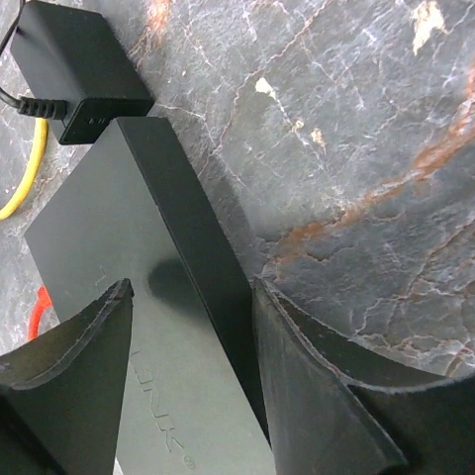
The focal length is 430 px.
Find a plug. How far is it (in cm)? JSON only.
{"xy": [74, 64], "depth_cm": 15.1}
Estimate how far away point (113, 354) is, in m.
0.110
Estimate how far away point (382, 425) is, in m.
0.051
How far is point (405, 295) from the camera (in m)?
0.119
